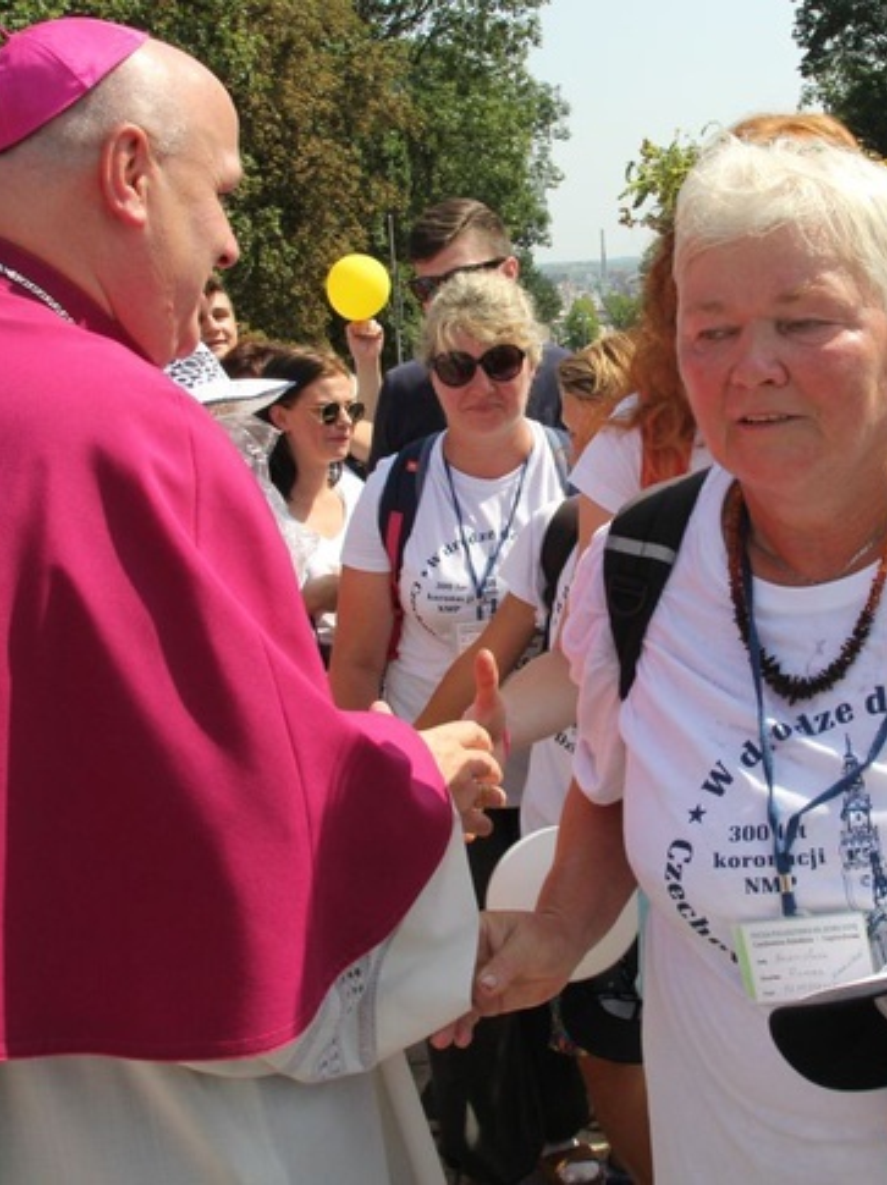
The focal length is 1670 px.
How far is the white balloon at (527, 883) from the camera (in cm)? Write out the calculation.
Opposite edges: (503, 853), (622, 958)
True span ≈ 26.0 cm
Span in pixels = √((622 - 503)² + (958 - 853)²) = 159 px
Distance from the camera = focal length × true span / span in pixels = 1670 × 26.0 / 159 = 273.1 cm
